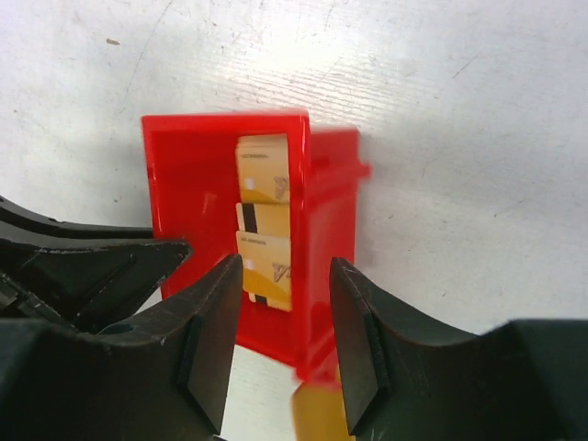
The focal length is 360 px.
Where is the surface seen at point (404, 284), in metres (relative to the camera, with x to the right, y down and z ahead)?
(0.087, 0.050, 0.279)

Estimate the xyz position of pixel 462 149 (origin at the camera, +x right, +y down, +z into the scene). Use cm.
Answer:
(11.7, -4.8, 24.6)

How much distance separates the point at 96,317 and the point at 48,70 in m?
0.232

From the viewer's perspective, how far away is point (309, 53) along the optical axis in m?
0.255

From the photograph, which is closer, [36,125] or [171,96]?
[171,96]

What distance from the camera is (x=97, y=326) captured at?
0.214m

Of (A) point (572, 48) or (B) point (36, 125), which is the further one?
(B) point (36, 125)

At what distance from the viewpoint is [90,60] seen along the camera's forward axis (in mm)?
298

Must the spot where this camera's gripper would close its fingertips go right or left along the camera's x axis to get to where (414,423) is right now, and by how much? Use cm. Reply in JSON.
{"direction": "right", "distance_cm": 2.3}

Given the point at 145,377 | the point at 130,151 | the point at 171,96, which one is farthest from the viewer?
the point at 130,151

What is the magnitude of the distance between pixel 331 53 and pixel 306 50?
0.018m

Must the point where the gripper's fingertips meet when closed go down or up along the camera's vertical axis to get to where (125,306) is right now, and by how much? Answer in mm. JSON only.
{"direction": "down", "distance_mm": 35}

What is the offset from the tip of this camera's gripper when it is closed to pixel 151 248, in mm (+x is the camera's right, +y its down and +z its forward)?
(-84, -1, 73)

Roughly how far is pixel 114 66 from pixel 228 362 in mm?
274

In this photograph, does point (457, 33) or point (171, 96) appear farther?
point (171, 96)

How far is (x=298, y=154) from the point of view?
17.0 centimetres

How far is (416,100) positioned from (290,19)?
10.5 cm

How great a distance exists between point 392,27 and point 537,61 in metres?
0.093

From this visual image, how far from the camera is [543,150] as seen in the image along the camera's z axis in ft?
0.769

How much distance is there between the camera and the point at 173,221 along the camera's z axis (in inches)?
9.37

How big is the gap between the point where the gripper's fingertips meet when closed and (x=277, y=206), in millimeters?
46

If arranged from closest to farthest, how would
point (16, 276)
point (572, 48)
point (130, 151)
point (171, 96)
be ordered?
1. point (16, 276)
2. point (572, 48)
3. point (171, 96)
4. point (130, 151)

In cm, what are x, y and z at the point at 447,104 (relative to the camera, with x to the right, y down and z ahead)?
(10.5, -7.7, 24.2)

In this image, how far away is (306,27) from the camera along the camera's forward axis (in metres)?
0.251

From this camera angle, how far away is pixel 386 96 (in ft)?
0.820

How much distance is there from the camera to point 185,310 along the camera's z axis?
0.087 m

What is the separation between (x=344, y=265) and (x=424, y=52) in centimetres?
17.9
